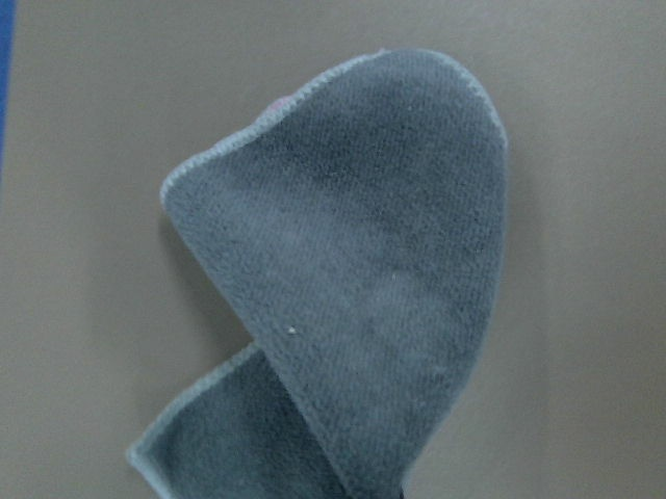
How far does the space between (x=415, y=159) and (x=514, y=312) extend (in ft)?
0.232

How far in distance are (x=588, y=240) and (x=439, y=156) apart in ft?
0.221

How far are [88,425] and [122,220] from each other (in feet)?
0.267

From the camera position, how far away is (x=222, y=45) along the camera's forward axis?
0.178 metres

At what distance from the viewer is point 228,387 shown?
0.180 m

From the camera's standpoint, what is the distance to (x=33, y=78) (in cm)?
17.7

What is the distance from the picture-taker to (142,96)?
0.586ft

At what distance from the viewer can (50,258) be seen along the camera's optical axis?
18.2cm

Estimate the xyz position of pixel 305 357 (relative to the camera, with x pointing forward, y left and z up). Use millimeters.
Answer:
(167, 10, -38)

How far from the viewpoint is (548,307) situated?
0.187 m

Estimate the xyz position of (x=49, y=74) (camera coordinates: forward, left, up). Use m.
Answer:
(0.177, 0.105, 0.064)

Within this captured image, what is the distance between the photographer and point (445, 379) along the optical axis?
0.176 m

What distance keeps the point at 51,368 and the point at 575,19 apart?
23.9 cm

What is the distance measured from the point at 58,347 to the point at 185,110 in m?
0.103

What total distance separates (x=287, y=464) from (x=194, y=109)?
135 mm

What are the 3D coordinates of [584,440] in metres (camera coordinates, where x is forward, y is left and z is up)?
(0.191, -0.100, -0.077)

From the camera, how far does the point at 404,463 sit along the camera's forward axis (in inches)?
6.60

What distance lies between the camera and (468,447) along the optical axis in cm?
19.0
